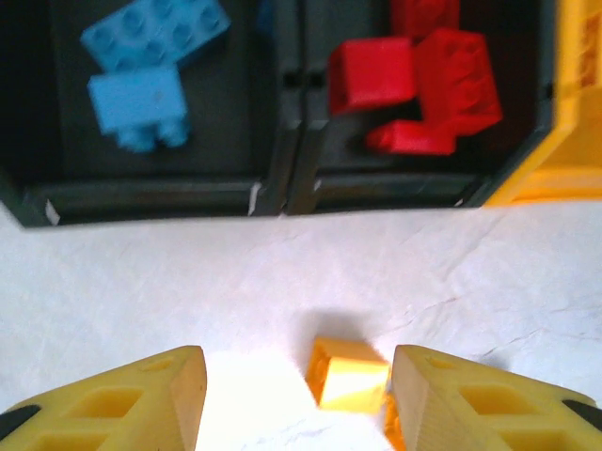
Give me the direct distance from the yellow brick at (348, 376) to pixel (379, 295). -> 5.9 centimeters.
Distance from pixel (414, 385) to pixel (415, 274)? -> 18.1 centimeters.
How far back from the lens is the yellow brick at (348, 376)? -> 21.1 centimeters.
